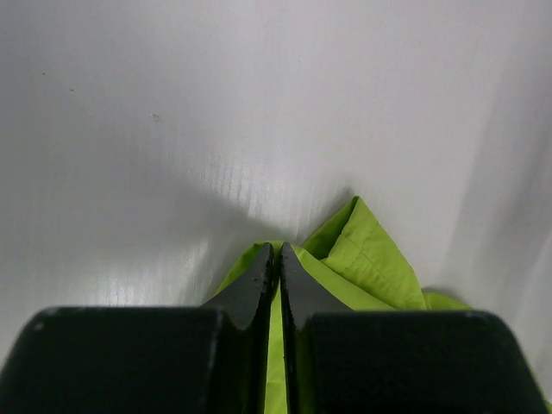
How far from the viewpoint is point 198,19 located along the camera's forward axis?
125mm

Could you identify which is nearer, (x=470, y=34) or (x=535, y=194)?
(x=470, y=34)

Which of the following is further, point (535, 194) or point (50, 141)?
point (535, 194)

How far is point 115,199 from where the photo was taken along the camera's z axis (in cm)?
13.0

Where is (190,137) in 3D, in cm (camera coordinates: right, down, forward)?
(-3.5, -2.9, 13.7)

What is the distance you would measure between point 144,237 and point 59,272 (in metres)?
0.03

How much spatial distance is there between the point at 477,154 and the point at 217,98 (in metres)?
0.19

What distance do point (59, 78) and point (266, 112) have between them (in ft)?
0.26

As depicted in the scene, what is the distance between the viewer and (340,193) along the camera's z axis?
18.4cm

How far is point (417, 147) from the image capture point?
0.666 feet

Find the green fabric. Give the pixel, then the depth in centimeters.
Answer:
[371,259], 17.8 centimeters

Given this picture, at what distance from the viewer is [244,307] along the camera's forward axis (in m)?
0.08

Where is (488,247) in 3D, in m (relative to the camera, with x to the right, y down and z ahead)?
(0.175, 0.033, 0.278)

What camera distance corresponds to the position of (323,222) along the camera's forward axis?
0.18 meters

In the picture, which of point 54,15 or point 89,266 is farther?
point 89,266

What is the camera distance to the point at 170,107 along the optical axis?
5.10 inches

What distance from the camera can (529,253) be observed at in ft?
1.04

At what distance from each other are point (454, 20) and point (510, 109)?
9.0 cm
